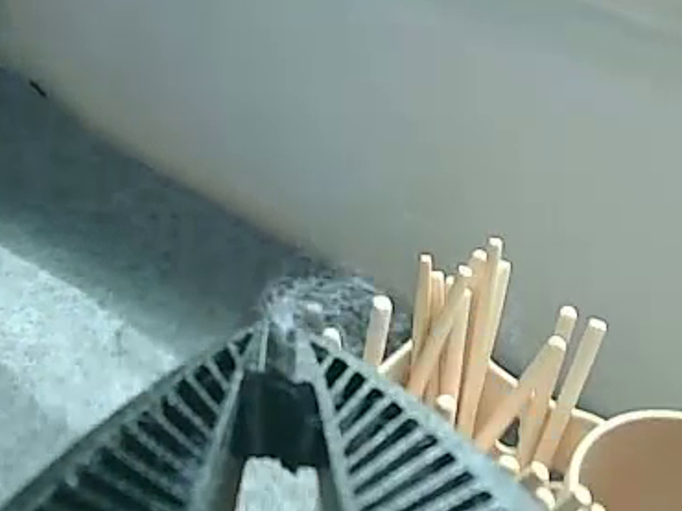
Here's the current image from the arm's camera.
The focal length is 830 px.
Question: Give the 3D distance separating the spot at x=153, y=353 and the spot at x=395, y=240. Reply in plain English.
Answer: Straight-line distance, the spot at x=153, y=353 to the spot at x=395, y=240: 17.0 cm.

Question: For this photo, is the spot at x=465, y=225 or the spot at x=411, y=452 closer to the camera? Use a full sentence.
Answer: Between the spot at x=465, y=225 and the spot at x=411, y=452, the one that comes first in depth is the spot at x=411, y=452.

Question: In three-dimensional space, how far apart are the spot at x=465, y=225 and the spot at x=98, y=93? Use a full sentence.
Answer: A string stretched from the spot at x=465, y=225 to the spot at x=98, y=93 would measure 34.0 cm.

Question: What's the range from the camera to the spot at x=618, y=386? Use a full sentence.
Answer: As far as I can tell, the spot at x=618, y=386 is 49.5 cm from the camera.

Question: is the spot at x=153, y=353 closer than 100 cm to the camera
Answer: yes

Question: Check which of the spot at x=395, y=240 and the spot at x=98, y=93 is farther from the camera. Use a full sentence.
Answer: Ranking the spot at x=395, y=240 and the spot at x=98, y=93 by depth, the farther comes out as the spot at x=98, y=93.

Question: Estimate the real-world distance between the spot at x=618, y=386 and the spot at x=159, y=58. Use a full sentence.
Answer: The straight-line distance between the spot at x=618, y=386 and the spot at x=159, y=58 is 39.1 cm.

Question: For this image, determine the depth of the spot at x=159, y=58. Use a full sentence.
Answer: Relative to the camera, the spot at x=159, y=58 sits at a depth of 61.3 cm.

